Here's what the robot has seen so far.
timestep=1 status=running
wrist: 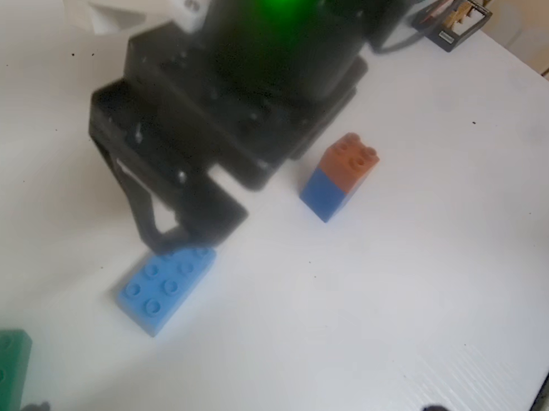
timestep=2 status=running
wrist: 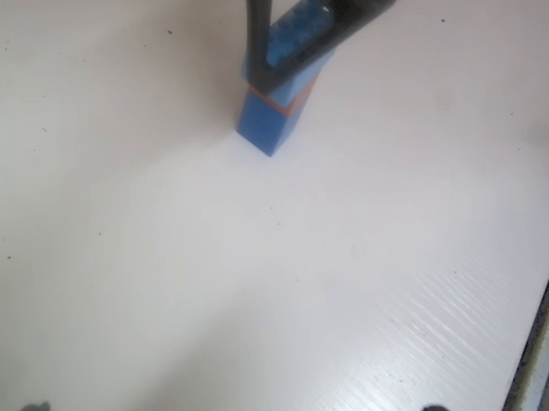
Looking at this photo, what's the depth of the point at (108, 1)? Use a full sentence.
The distance between the lens and the point at (108, 1) is 11.1 inches.

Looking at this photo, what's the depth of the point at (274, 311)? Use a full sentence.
The depth of the point at (274, 311) is 8.2 inches.

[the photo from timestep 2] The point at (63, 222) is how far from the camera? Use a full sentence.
The point at (63, 222) lies at roughly 7.7 inches from the camera.

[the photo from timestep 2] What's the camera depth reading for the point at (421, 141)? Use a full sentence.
The camera sees the point at (421, 141) at a depth of 12.0 inches.

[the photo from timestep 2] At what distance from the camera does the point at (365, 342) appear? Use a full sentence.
Looking through the camera, the point at (365, 342) is about 8.5 inches away.

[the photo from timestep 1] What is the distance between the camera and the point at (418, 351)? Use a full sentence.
The distance between the lens and the point at (418, 351) is 10.9 inches.

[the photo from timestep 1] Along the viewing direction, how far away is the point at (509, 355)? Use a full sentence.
The point at (509, 355) has a depth from the camera of 11.8 inches.

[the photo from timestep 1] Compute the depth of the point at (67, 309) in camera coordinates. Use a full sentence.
The point at (67, 309) is at a depth of 8.5 inches.

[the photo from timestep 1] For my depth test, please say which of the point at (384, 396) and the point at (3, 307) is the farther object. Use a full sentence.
Checking the point at (384, 396) against the point at (3, 307), the farther from the camera turns out to be the point at (384, 396).

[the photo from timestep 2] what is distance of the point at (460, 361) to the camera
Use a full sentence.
The camera sees the point at (460, 361) at a depth of 9.0 inches.

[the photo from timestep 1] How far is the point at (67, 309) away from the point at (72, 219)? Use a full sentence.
The segment joining the point at (67, 309) and the point at (72, 219) has a length of 2.4 inches.

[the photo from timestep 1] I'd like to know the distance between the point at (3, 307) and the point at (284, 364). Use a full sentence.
The point at (284, 364) lies at a distance from the point at (3, 307) of about 6.9 inches.

